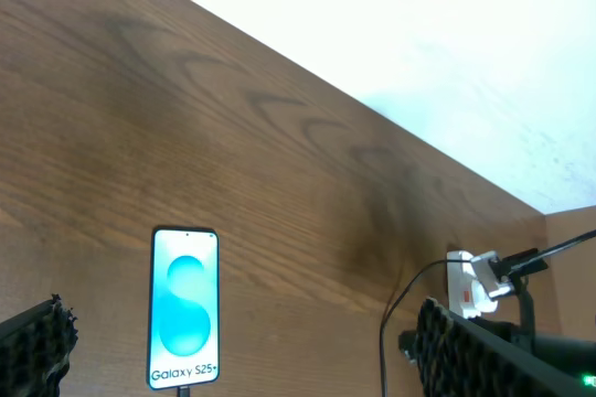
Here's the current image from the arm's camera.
What's the along-axis gap between the gripper tips and the phone seen at x=183, y=321? Roughly 8 inches.
